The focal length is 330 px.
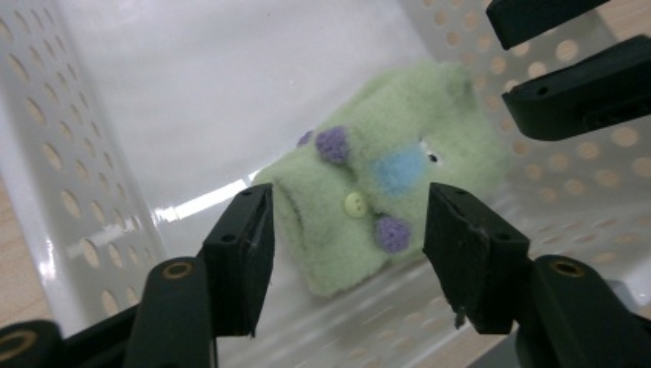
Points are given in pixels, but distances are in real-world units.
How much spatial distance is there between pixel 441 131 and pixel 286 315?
115 mm

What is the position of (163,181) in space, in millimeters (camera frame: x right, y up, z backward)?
(-81, 1, -166)

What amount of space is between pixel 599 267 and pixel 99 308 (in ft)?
0.530

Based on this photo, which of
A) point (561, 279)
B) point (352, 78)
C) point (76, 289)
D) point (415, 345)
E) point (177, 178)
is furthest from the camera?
point (352, 78)

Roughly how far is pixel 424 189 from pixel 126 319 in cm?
11.3

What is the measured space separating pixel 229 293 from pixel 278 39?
170 mm

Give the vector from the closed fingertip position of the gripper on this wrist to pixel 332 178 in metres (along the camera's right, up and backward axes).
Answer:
(-0.007, 0.010, -0.029)

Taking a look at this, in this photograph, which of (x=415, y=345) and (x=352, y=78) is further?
(x=352, y=78)

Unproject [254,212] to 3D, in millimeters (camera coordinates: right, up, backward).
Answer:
(-17, -7, -81)

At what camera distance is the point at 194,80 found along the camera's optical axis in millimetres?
182

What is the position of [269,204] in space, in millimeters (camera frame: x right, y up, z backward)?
(-16, -6, -93)

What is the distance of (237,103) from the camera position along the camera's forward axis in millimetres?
184

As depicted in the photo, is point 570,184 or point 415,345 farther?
point 570,184

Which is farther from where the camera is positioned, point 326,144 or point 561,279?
point 326,144

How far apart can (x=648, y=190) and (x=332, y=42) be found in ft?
0.574

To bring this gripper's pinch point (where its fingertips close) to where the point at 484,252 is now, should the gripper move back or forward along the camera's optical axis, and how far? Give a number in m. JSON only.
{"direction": "back", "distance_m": 0.046}

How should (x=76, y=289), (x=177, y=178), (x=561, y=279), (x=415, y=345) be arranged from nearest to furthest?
(x=561, y=279) → (x=76, y=289) → (x=415, y=345) → (x=177, y=178)

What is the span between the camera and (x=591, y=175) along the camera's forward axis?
0.161m

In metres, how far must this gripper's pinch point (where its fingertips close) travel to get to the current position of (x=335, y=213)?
0.028

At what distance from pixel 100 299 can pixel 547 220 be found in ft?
0.692

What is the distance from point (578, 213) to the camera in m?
0.173

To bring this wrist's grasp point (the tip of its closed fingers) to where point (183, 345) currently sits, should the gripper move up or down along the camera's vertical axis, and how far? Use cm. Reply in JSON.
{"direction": "down", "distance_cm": 1.6}

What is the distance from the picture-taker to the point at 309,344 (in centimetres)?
16.1

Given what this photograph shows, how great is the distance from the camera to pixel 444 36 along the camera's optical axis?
0.672ft

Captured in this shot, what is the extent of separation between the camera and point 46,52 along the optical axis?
0.438 ft

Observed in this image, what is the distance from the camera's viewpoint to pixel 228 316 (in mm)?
70

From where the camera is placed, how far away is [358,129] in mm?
136
